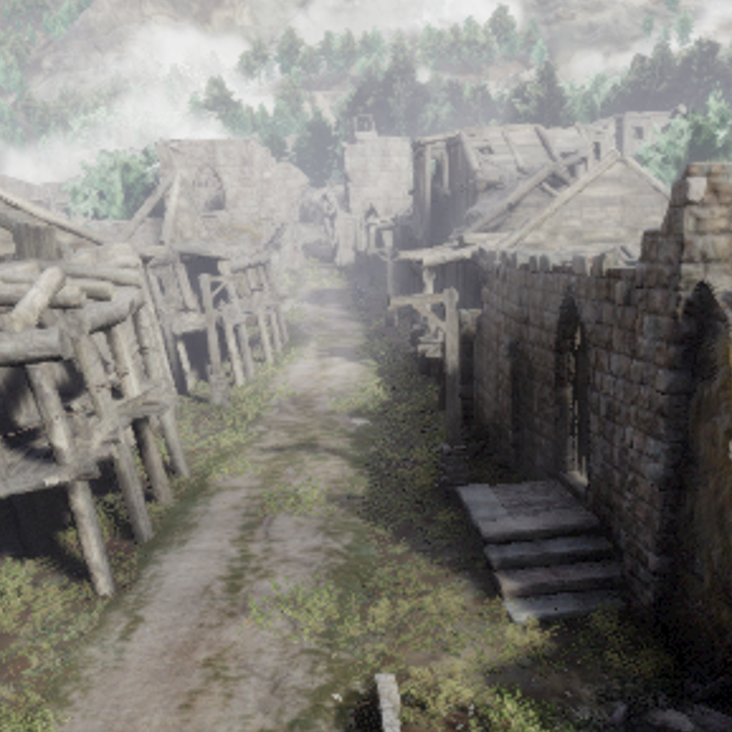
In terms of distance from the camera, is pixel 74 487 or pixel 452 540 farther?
pixel 452 540

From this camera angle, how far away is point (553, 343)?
17.8 metres

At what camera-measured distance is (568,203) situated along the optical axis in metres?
30.6

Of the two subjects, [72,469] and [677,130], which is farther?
[677,130]

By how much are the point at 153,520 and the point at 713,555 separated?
511 inches

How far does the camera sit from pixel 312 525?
17.5m

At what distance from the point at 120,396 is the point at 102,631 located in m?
7.79

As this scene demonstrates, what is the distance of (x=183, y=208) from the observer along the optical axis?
41553 millimetres

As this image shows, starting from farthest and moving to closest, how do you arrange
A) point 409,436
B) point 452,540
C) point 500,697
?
1. point 409,436
2. point 452,540
3. point 500,697

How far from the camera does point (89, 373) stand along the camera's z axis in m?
17.2

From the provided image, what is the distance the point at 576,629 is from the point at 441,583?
2.73 meters

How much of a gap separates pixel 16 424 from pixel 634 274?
12.8m

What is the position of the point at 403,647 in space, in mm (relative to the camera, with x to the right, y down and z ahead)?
(618, 4592, 12645)

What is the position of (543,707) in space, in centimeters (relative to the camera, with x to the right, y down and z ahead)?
(246, 470, 1039)

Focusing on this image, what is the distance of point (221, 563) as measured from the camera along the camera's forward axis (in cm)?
1586

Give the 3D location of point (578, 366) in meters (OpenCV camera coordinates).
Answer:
(4.52, 0.06, 17.23)

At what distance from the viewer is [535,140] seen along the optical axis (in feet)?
167

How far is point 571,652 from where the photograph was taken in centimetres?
1205

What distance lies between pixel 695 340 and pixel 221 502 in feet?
39.2

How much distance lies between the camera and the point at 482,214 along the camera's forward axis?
135 ft

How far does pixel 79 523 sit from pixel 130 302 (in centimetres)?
683

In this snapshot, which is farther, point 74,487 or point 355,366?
point 355,366

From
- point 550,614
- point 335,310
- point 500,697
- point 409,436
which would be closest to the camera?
point 500,697
